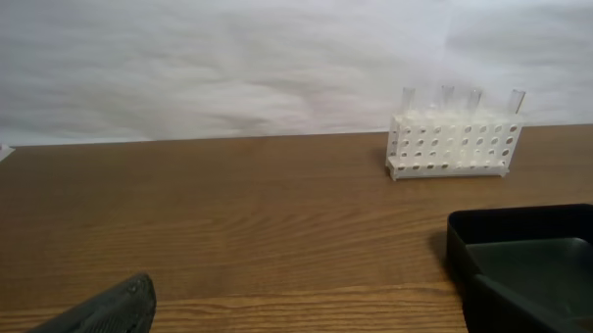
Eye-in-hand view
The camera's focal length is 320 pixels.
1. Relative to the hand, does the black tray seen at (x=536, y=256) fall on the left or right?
Right, judging by the image.
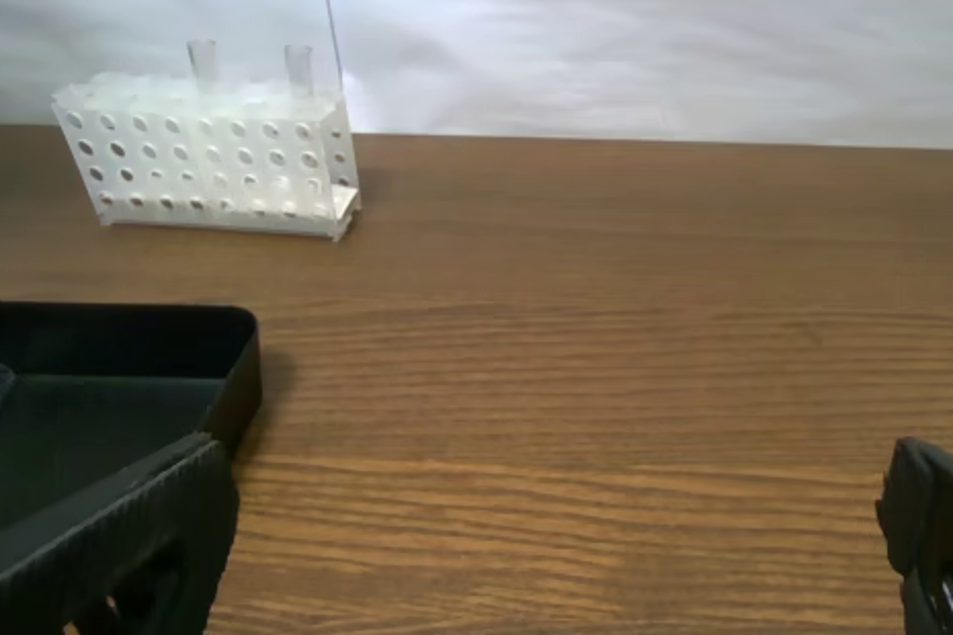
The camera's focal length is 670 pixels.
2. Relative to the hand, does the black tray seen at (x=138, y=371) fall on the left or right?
Left, judging by the image.
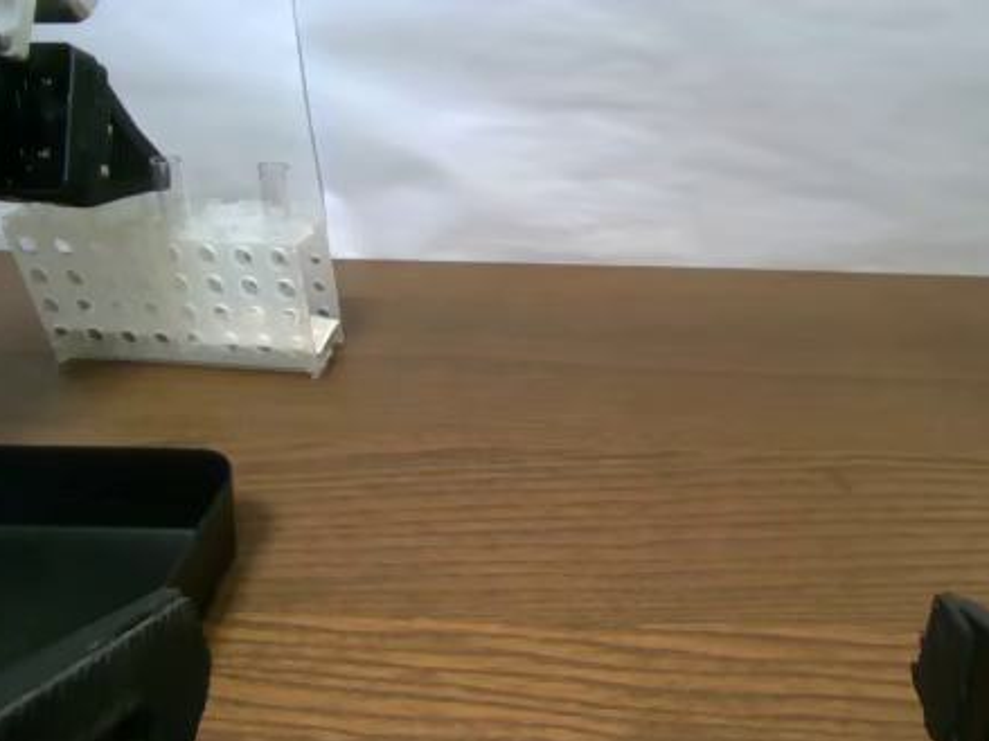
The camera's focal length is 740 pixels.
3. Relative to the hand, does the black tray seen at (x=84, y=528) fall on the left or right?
Left, judging by the image.
